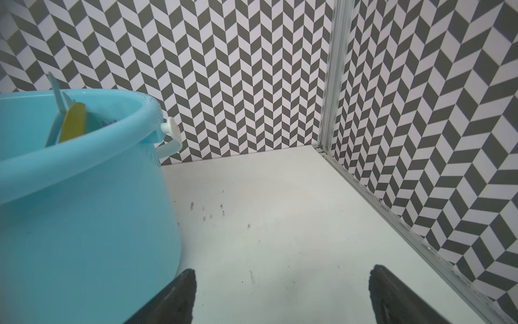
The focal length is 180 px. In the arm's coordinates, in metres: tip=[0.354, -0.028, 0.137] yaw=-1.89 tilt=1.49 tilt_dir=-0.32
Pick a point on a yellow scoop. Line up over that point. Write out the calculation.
Yellow scoop: pixel (73, 122)
Going straight down, the gripper lands: below the picture
Gap right in the picture: about -0.192 m
Gap up in the picture: about 0.110 m
Picture right, in the arm's axes = (cos(yaw), sin(yaw)) = (cos(-1.89), sin(-1.89)) = (-0.314, -0.949)
Picture up, in the arm's axes = (-sin(yaw), cos(yaw)) = (0.949, -0.314)
Move = gap right * picture right + gap up * picture up = -0.192 * (-0.314, -0.949) + 0.110 * (0.949, -0.314) = (0.165, 0.148) m
Target = tip + move = (0.354, -0.028) + (0.165, 0.148) = (0.519, 0.120) m
Length of the move = sqrt(0.165^2 + 0.148^2) = 0.222 m
Lined up before moving (within 0.02 m)? 0.222 >= 0.02, so no
